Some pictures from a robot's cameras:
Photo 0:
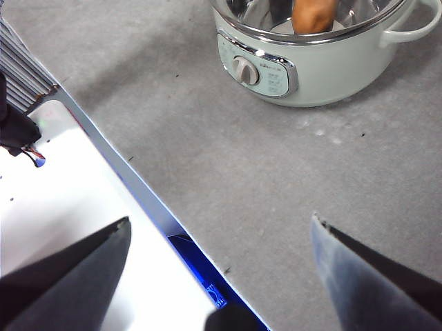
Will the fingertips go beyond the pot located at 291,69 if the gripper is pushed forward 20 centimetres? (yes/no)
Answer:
no
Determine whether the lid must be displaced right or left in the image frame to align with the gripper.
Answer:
left
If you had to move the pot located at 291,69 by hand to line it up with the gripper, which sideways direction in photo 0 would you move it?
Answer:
left
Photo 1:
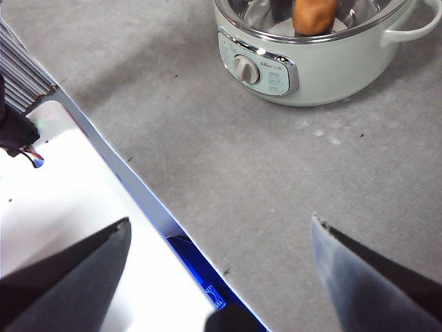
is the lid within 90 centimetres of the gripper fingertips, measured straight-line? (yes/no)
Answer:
yes
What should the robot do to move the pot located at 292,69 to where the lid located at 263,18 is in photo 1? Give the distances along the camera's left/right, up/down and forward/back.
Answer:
1.9 centimetres left / 11.3 centimetres up / 12.1 centimetres forward
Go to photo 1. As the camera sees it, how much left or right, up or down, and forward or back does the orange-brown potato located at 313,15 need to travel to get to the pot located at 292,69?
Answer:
3.3 centimetres left / 7.7 centimetres down / 3.4 centimetres back
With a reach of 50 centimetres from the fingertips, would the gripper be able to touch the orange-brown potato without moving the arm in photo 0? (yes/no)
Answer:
yes
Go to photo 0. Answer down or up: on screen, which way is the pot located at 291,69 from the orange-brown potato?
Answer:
down
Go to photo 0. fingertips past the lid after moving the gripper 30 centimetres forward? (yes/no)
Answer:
no
